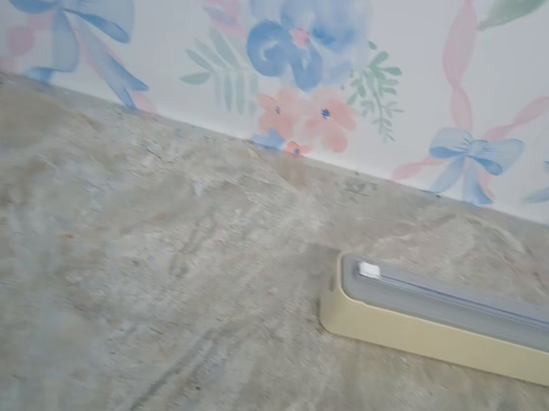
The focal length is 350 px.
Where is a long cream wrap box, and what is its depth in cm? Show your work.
Position in the image: (485, 327)
Edge pixels: (479, 369), (498, 302)
Apparent size = √((498 - 479)² + (369 - 302)²) = 70 px
Physical size ≈ 6.8 cm
Depth = focal length · physical size / apparent size = 350 · 6.8 / 70 = 34.0 cm
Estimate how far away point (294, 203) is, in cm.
44.0
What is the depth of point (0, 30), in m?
0.416
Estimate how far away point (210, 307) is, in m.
0.321
